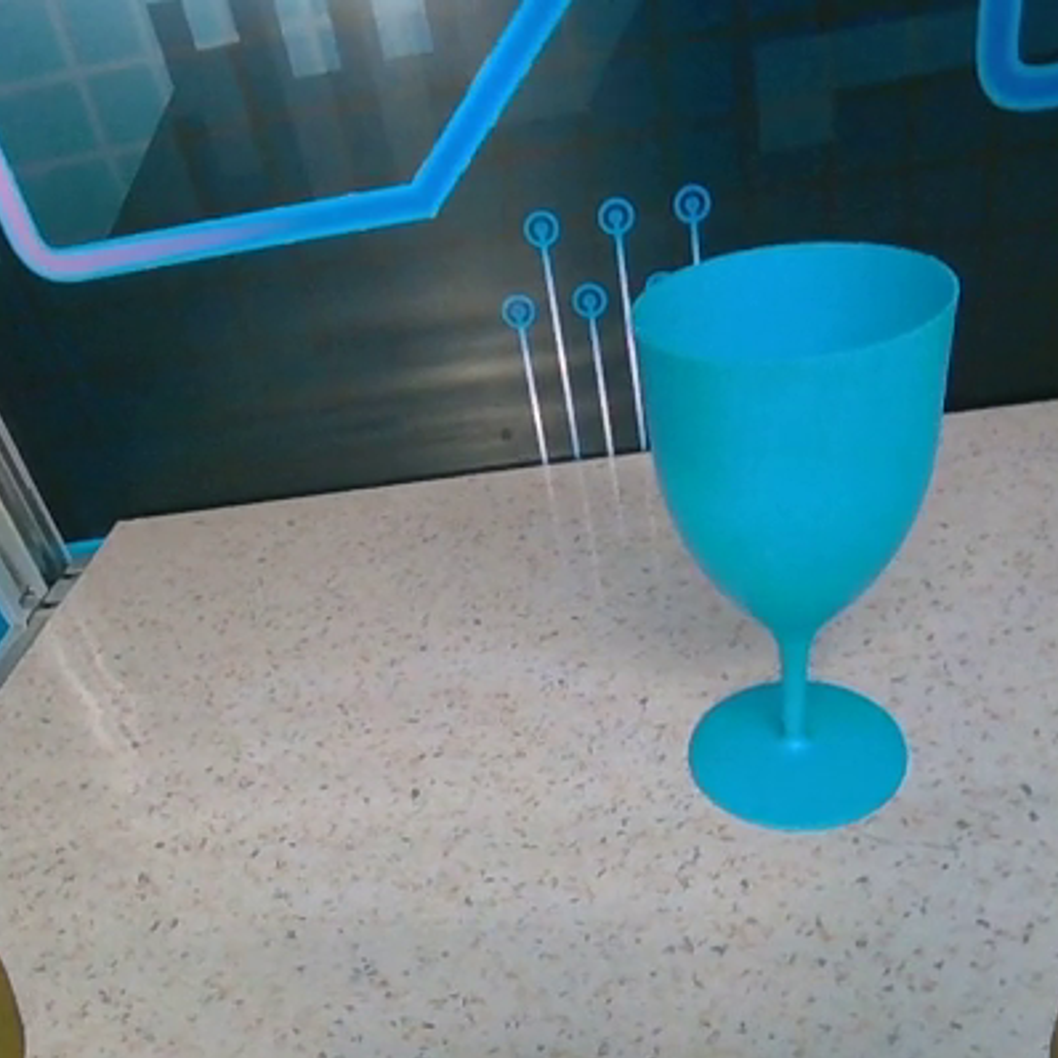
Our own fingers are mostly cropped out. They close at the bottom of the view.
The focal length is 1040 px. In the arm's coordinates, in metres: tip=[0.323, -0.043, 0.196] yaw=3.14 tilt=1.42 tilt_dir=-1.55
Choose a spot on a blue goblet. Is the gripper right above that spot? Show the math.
Blue goblet: pixel (798, 479)
Where the gripper would land: below the picture
Offset right in the picture ≈ 0.060 m
Offset up in the picture ≈ 0.178 m
Picture right, in the arm's axes = (cos(yaw), sin(yaw)) = (cos(3.14), sin(3.14)) = (-1.000, 0.002)
Picture up, in the arm's axes = (-sin(yaw), cos(yaw)) = (-0.002, -1.000)
Move = offset right * picture right + offset up * picture up = 0.060 * (-1.000, 0.002) + 0.178 * (-0.002, -1.000) = (-0.060, -0.178) m
Target = tip + move = (0.323, -0.043) + (-0.060, -0.178) = (0.263, -0.221) m
Length of the move = sqrt((-0.060)^2 + (-0.178)^2) = 0.188 m
Lined up (within 0.02 m)? 0.188 >= 0.02, so no
